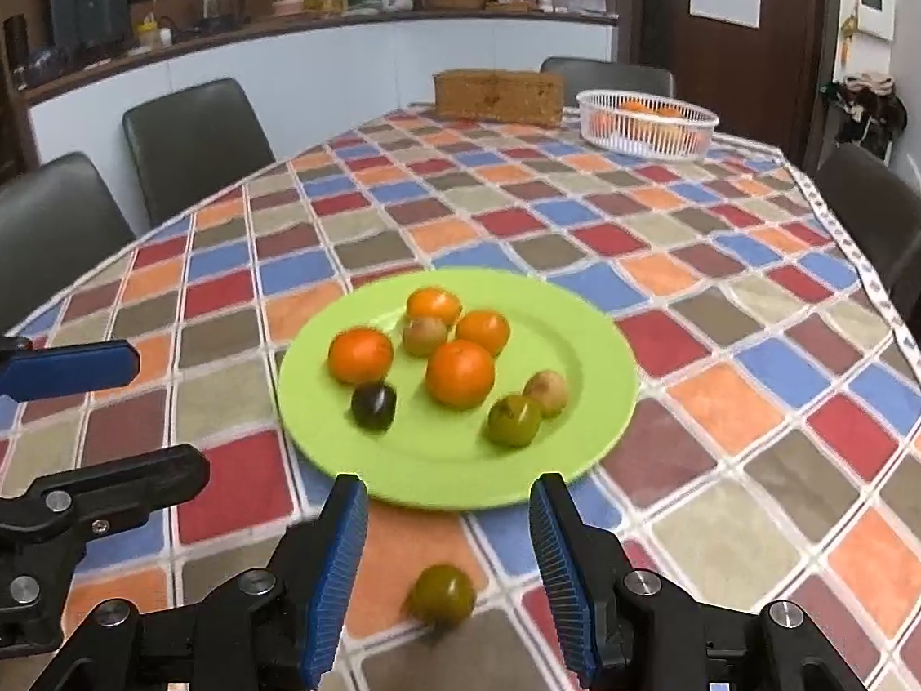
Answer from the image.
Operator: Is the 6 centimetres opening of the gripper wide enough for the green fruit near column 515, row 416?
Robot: yes
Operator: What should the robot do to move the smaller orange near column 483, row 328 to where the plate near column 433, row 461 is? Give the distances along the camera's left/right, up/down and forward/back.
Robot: left: 3.0 centimetres, down: 7.2 centimetres, back: 6.0 centimetres
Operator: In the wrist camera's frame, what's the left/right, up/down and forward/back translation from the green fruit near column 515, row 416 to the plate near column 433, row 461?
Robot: left: 4.2 centimetres, down: 2.4 centimetres, forward: 0.3 centimetres
